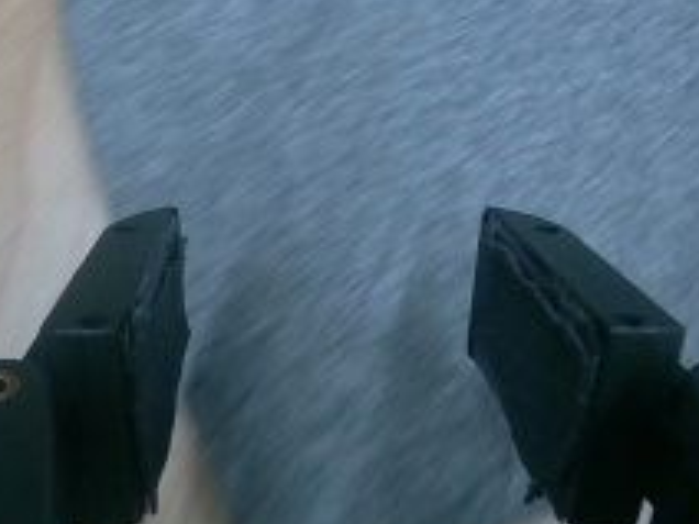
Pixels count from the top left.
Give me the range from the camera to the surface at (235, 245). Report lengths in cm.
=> Roughly 11.9cm.
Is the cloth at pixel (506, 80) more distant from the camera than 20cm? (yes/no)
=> no
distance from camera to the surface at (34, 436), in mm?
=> I'd estimate 62mm.
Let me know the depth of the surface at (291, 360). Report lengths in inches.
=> 4.2in from the camera.
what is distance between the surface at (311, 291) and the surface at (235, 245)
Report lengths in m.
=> They're about 0.016m apart.
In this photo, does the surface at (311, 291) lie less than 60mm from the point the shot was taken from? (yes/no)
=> no
